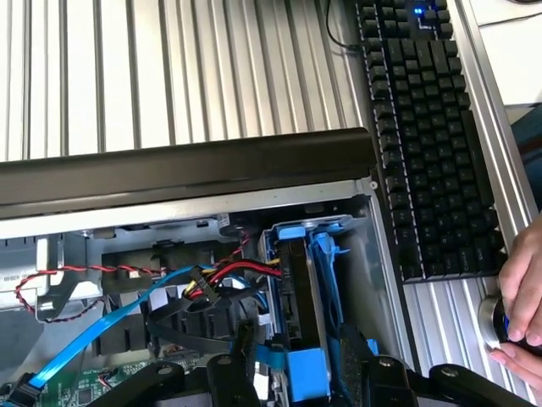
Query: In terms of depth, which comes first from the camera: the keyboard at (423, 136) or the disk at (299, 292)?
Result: The disk
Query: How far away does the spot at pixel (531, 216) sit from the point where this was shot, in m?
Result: Roughly 0.398 metres
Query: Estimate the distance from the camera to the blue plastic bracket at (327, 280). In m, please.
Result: Roughly 0.231 metres
